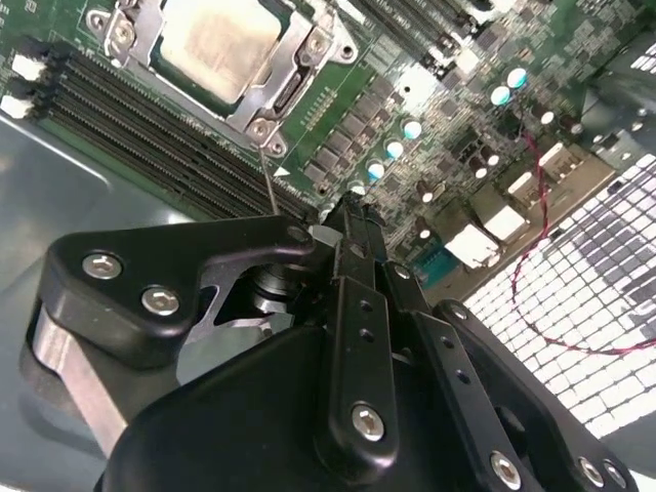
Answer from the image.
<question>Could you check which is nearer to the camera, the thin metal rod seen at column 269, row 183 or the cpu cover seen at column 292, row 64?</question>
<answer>cpu cover</answer>
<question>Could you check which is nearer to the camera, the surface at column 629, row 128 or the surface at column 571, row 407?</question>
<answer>surface at column 571, row 407</answer>
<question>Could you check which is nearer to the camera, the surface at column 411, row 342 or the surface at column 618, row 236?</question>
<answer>surface at column 411, row 342</answer>
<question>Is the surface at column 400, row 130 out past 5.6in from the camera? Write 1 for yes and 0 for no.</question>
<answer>1</answer>
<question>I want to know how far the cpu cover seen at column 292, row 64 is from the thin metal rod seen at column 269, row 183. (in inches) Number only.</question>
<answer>2.4</answer>
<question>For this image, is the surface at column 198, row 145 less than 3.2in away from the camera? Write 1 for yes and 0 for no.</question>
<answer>0</answer>
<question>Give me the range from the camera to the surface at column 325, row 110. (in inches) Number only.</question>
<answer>7.6</answer>
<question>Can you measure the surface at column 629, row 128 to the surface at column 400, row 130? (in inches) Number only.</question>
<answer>3.9</answer>
